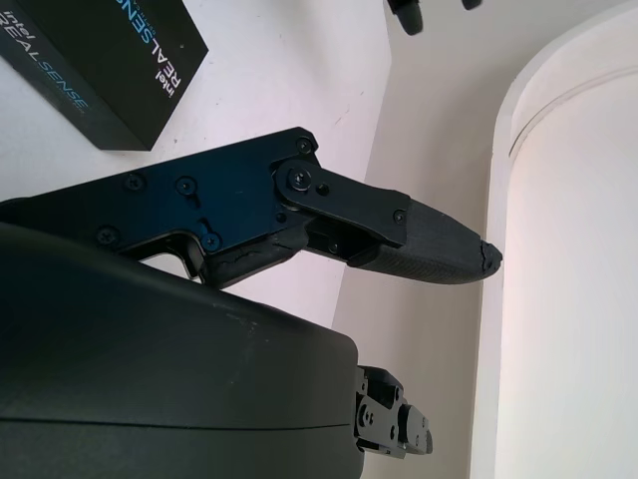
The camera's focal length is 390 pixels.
### Between the surface at x=80, y=134 and the surface at x=415, y=371, how much farther out is the latter? No need to be exact.
44 cm

### Please report the distance between the lens and the surface at x=356, y=34. No need to be exact.
62 cm

### Distance from camera: which is greater, the surface at x=422, y=124 or the surface at x=469, y=408?
The surface at x=422, y=124

